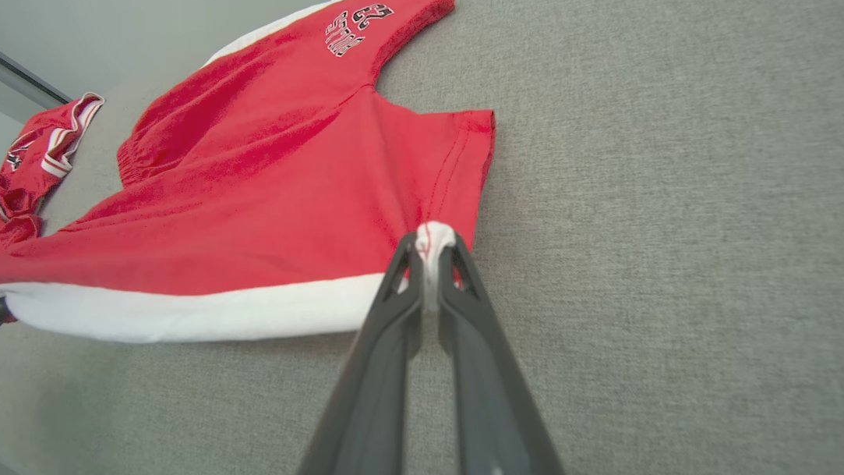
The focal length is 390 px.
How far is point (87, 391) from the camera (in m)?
0.279
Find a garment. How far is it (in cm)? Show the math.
Location: (267, 182)
Opposite edges: (6, 301), (453, 112)
Apparent size = sqrt((453 - 6)^2 + (301 - 112)^2) = 485 px
Real size ≈ 28.4 cm
Depth = focal length * real size / apparent size = 390 * 28.4 / 485 = 22.8 cm
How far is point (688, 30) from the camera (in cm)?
20.4
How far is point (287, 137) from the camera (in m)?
0.262
